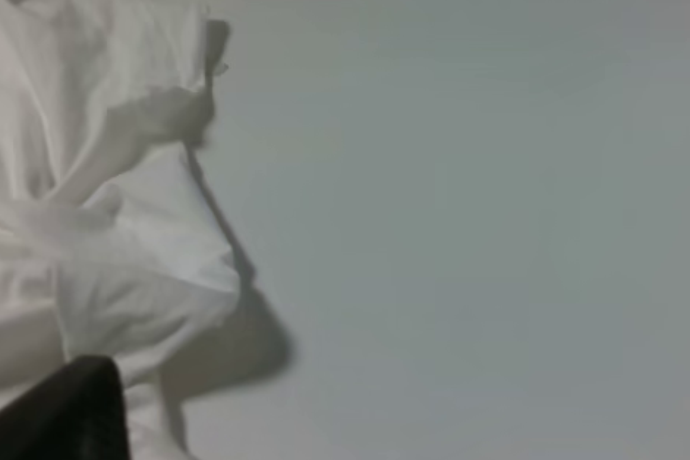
How big is the sideways gap from the hand to the white cloth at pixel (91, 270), and which way?
14.7 centimeters left
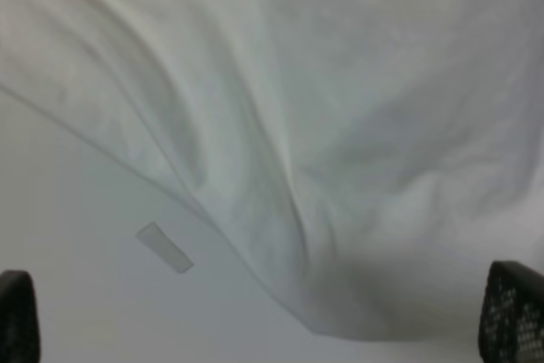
How big is the sideways gap from the hand to the white cloth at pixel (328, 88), and which way?
3.6 centimeters right
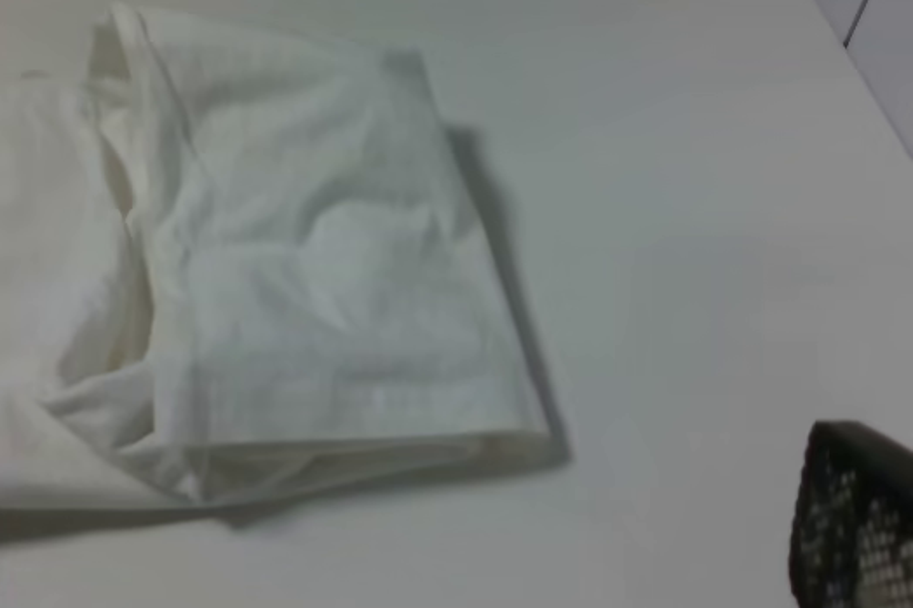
How big is the sideways gap from the hand to the white cloth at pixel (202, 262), and which way?
5.8 centimeters left
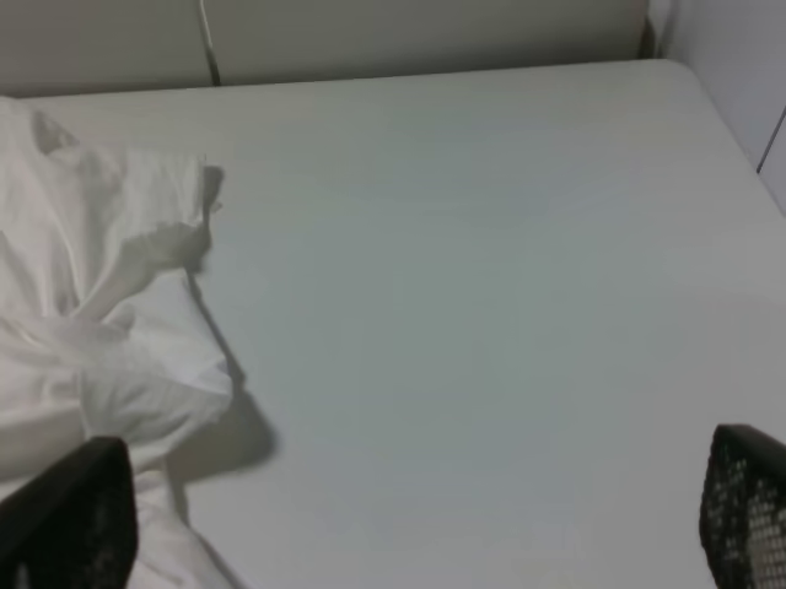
How big is the sideways gap from the hand to the white cloth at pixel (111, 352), and which way?
17.1 centimeters left
